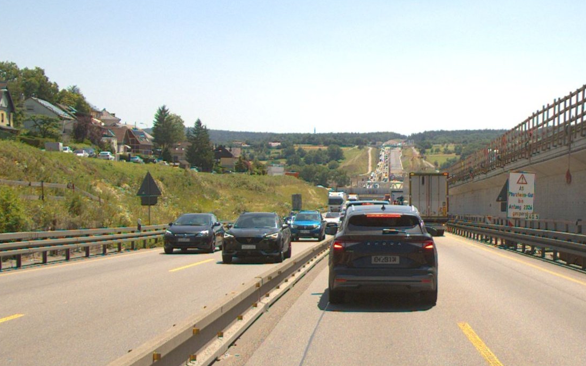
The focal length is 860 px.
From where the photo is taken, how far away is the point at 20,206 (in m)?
28.1

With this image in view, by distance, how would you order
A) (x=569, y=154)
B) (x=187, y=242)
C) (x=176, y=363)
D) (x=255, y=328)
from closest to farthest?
(x=176, y=363)
(x=255, y=328)
(x=187, y=242)
(x=569, y=154)

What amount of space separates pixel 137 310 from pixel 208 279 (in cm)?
601

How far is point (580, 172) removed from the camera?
38.5m

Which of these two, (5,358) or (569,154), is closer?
(5,358)

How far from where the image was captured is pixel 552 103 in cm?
3929

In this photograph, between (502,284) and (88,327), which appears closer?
(88,327)

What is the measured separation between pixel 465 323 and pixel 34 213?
2203 cm

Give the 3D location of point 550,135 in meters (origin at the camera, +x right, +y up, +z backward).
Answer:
(12.46, 2.25, -40.92)

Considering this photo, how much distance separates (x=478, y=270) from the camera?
21.9 metres

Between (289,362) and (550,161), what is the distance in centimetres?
3512

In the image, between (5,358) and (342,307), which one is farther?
(342,307)

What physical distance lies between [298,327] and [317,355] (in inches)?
83.7

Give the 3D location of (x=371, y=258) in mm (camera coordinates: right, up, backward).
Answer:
(1234, -1127, -13388)

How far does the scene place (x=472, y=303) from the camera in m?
14.1

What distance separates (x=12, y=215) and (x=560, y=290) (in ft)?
58.1

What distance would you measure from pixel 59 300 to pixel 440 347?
25.9ft

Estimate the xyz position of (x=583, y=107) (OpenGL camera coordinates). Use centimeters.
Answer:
(1155, 291, -3353)

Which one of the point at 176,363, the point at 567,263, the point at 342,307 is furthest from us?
the point at 567,263

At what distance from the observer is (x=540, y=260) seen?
26233 mm

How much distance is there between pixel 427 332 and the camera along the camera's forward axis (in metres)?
10.6

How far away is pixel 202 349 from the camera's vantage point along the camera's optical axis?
339 inches

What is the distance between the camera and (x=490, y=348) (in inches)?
372
